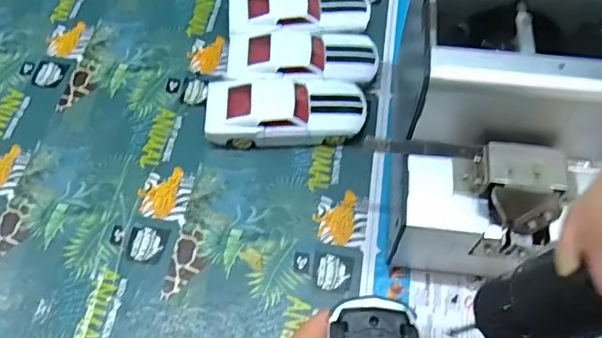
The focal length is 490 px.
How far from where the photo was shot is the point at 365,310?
0.924 feet

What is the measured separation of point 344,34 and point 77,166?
0.26 meters

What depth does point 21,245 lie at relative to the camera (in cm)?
37.1

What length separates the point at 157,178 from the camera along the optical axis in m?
0.40

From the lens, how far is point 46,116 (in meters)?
0.42

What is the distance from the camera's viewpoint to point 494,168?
27.9cm

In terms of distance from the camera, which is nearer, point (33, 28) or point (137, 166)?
point (137, 166)

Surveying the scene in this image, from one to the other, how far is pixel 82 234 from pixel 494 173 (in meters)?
0.30

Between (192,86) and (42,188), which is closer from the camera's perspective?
(42,188)

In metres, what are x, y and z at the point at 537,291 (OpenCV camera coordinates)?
(0.093, 0.048, 0.192)

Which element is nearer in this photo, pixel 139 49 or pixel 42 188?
pixel 42 188

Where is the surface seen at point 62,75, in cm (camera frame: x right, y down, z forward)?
(-21.9, -8.6, 44.7)

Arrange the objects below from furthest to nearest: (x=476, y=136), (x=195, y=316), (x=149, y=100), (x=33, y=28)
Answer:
(x=33, y=28) → (x=149, y=100) → (x=195, y=316) → (x=476, y=136)

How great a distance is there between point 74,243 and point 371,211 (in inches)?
8.99

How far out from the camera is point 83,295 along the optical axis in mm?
350

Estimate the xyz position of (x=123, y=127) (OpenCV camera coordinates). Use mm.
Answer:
(-152, -35, 418)

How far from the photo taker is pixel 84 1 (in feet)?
1.62

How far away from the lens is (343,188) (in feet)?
1.28

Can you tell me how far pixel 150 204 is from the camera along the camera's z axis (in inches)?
15.11

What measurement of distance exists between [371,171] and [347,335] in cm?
15.3

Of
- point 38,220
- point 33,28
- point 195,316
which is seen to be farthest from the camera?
point 33,28

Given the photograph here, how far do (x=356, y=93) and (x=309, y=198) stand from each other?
0.10 m

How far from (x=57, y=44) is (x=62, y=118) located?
8.9cm
